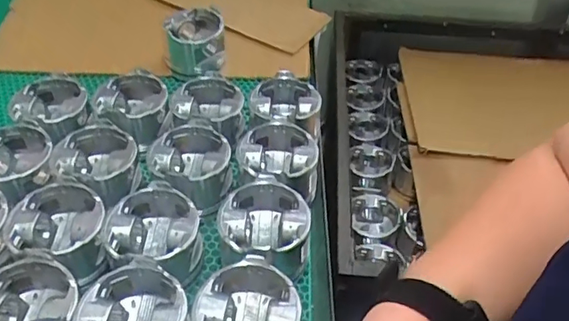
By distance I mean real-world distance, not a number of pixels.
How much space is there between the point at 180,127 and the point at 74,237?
0.205 m

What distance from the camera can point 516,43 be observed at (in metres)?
1.962

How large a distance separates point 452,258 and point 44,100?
0.656m

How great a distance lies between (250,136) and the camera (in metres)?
0.705

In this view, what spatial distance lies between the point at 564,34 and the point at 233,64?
115.4cm

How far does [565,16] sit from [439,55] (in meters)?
0.815

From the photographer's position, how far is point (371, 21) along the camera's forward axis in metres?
2.427

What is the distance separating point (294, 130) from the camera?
28.48 inches

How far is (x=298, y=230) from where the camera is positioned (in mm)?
572

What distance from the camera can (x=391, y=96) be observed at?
1718 millimetres

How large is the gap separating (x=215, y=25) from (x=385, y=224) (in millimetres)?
541

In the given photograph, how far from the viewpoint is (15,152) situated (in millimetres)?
686

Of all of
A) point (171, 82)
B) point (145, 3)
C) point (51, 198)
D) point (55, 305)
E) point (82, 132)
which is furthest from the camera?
point (145, 3)

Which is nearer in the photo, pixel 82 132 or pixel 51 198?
pixel 51 198

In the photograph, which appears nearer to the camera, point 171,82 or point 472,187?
point 171,82

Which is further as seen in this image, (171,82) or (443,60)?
(443,60)

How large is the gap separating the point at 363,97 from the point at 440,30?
905 millimetres

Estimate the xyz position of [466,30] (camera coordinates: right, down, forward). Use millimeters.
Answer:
(899, -637, 2523)

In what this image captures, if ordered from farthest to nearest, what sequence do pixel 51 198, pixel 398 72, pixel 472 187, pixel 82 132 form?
pixel 398 72 > pixel 472 187 > pixel 82 132 > pixel 51 198

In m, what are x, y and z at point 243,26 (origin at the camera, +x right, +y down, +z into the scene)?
(-0.124, -0.406, 1.560)

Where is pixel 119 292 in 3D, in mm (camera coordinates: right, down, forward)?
(-173, 138, 537)

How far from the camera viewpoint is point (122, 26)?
4.892ft

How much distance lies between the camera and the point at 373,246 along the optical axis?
3.322 feet
